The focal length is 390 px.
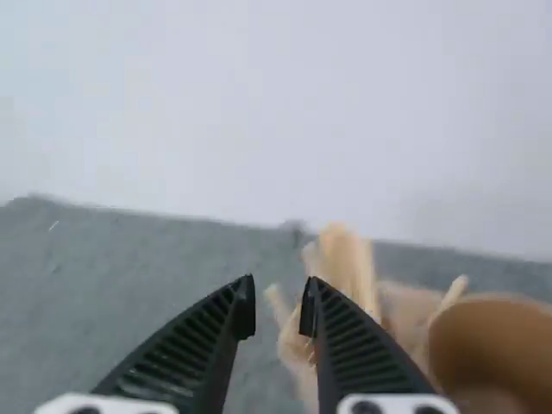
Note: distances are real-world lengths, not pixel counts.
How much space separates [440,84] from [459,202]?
0.455 feet

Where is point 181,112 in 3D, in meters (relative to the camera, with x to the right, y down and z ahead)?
(-0.117, -0.108, 0.443)

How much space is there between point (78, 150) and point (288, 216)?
30.6cm

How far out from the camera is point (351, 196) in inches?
18.04

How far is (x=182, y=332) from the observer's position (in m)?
0.095

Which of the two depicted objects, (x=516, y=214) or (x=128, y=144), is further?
(x=128, y=144)

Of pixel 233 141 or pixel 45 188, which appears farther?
pixel 45 188

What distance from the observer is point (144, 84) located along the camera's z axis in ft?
1.408

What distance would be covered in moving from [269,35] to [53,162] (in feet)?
1.343

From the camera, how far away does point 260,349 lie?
382 mm

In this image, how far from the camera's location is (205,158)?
485 millimetres

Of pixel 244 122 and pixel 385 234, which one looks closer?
pixel 244 122

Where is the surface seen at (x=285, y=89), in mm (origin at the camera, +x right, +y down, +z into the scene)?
(1, -117, 386)

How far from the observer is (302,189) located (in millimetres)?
475

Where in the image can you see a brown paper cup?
[492,346]

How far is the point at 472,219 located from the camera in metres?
0.429

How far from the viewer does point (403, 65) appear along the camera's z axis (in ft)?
1.105

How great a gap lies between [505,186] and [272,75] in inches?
10.04
